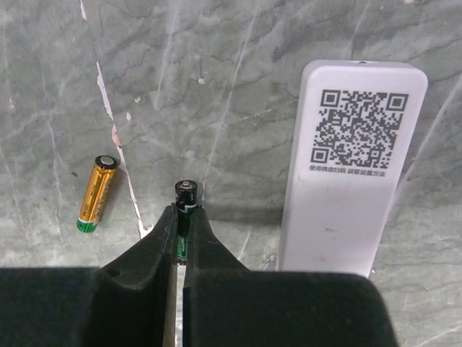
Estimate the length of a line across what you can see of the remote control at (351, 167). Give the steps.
Physical size ≈ 3.6 cm
Endpoints: (290, 159), (400, 174)
Apparent size = √((400 − 290)² + (174 − 159)²) = 111 px
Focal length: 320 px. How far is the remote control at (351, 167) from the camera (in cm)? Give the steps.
Depth = focal length × physical size / apparent size = 320 × 3.6 / 111 = 10.4 cm
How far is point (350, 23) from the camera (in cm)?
10.8
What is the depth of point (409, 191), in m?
0.129
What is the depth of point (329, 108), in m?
0.101
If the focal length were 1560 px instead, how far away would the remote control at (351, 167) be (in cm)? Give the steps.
Depth = focal length × physical size / apparent size = 1560 × 3.6 / 111 = 50.6 cm
